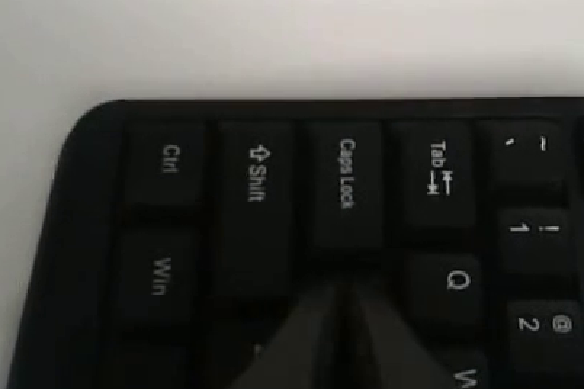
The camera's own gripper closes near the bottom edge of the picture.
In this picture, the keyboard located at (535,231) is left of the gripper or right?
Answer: Right
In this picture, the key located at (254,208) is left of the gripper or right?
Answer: Left
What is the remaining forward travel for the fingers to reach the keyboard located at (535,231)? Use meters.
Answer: 0.030 meters
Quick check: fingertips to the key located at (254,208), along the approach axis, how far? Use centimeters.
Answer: 3.4 centimeters
